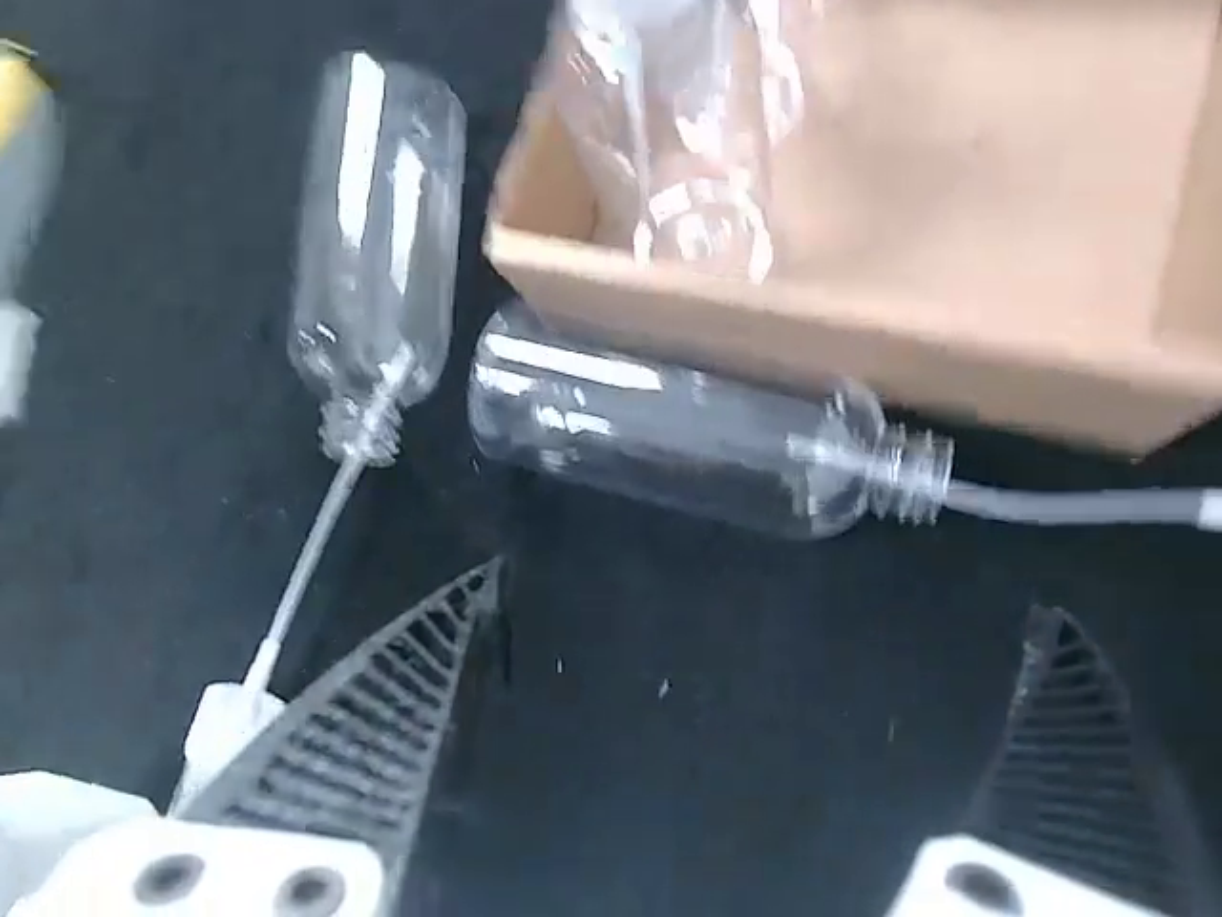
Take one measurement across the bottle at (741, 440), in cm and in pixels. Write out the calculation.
Real size ≈ 12.2 cm
Edges: (472, 376), (945, 490)
Apparent size = √((945 - 472)² + (490 - 376)²) = 487 px
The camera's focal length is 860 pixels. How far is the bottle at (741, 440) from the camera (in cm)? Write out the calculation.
Depth = focal length · real size / apparent size = 860 · 12.2 / 487 = 21.5 cm
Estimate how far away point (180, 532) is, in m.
0.28
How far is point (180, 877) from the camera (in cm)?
7.5
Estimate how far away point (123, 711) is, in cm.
27.0
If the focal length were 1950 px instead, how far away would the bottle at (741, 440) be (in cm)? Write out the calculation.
Depth = focal length · real size / apparent size = 1950 · 12.2 / 487 = 48.9 cm
